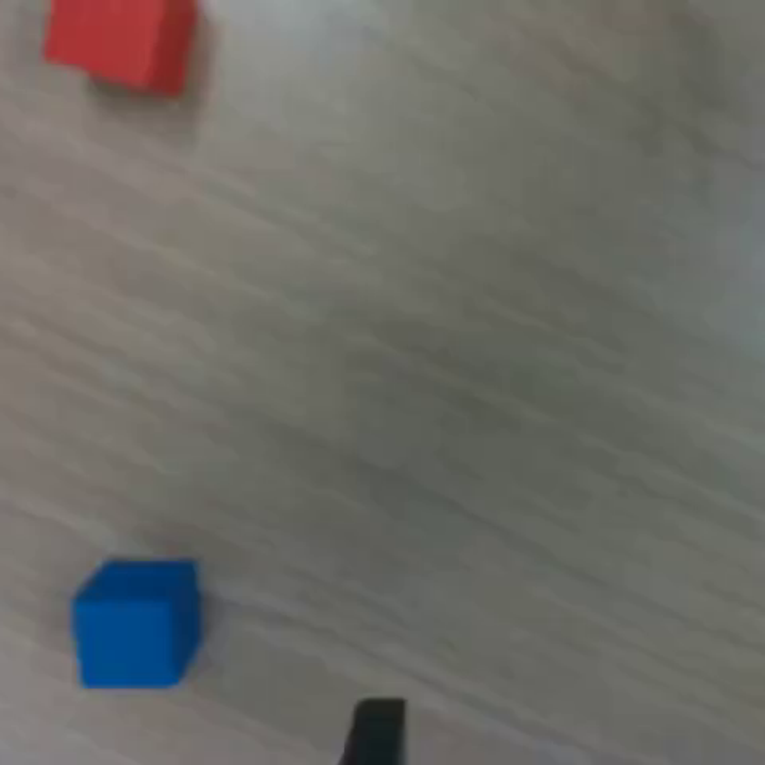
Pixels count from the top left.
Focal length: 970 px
(1) Give your best guess for how wide the blue cube at pixel 139,606 is. I need it in cm.
Solution: Roughly 3.3 centimeters
(2) How far into the scene is the blue cube at pixel 139,606, counting from the camera? I need it in cm.
Solution: Roughly 25.3 centimeters
(3) How far off is the red cube at pixel 131,43 from whoever took this picture? I need it in cm.
Solution: Roughly 22.4 centimeters
